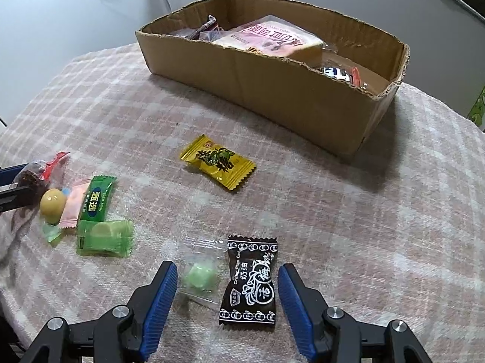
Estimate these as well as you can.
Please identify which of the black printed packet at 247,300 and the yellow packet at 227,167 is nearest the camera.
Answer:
The black printed packet is closer.
